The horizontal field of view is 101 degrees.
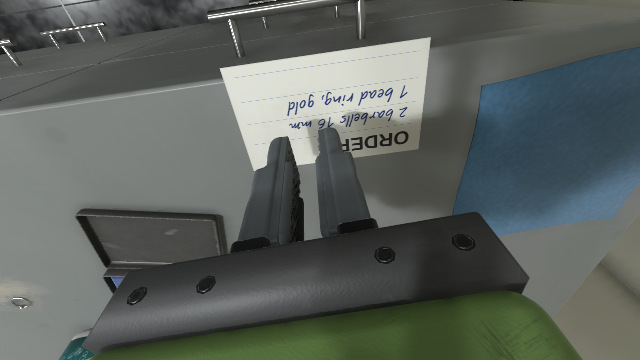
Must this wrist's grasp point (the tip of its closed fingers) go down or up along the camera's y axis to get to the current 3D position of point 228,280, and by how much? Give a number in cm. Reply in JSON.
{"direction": "down", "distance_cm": 3.9}

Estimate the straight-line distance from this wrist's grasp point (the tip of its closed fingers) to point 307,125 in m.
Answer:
0.039

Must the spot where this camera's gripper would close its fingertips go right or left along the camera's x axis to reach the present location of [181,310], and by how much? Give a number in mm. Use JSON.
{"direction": "left", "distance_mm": 24}

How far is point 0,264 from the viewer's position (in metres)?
0.253

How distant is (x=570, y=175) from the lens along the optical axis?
0.730 ft

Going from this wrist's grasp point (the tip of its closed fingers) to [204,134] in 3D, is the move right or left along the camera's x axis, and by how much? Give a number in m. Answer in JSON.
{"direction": "left", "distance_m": 0.074}

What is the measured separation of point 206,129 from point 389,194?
15.2 cm

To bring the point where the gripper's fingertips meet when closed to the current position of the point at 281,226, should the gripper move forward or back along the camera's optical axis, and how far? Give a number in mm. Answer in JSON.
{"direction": "back", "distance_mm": 63}

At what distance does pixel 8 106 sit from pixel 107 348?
21.7 cm

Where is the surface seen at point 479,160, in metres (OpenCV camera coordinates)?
(0.126, -0.015, 0.208)

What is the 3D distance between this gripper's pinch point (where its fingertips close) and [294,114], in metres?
0.041

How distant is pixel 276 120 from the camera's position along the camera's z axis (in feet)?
0.593

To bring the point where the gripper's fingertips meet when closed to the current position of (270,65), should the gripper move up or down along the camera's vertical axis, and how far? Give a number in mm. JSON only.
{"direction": "up", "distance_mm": 54}

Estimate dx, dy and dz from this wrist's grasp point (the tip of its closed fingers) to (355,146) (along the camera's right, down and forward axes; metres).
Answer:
(0.033, -0.010, 0.043)

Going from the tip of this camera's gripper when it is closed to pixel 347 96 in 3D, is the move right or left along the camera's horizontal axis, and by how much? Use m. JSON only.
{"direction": "right", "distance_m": 0.025}

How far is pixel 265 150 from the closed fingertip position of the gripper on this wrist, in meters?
0.054

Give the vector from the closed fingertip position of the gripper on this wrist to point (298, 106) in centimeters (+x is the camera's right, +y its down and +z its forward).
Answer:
(-0.8, -3.4, 2.3)

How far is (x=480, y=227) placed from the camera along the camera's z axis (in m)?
0.062

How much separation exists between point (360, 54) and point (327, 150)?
2.93 inches

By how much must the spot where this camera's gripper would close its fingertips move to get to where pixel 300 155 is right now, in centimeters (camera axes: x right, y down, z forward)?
(-0.8, -0.3, 4.6)
